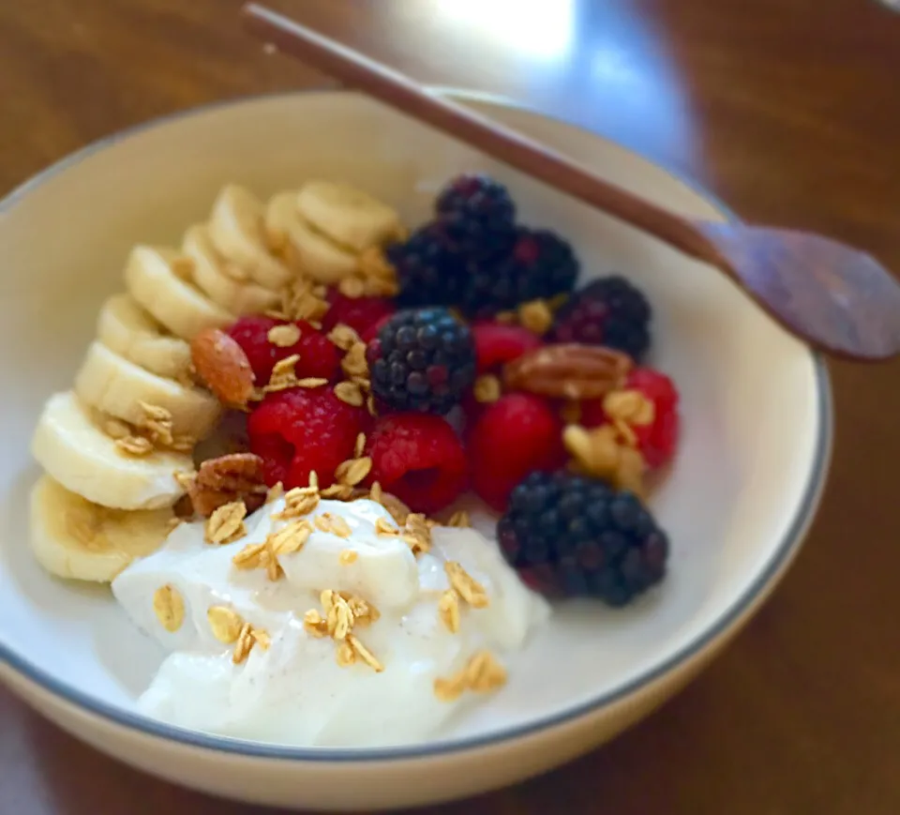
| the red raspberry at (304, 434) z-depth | 10.7 in |
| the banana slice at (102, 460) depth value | 10.4 in |
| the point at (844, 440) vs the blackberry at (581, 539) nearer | the blackberry at (581, 539) |
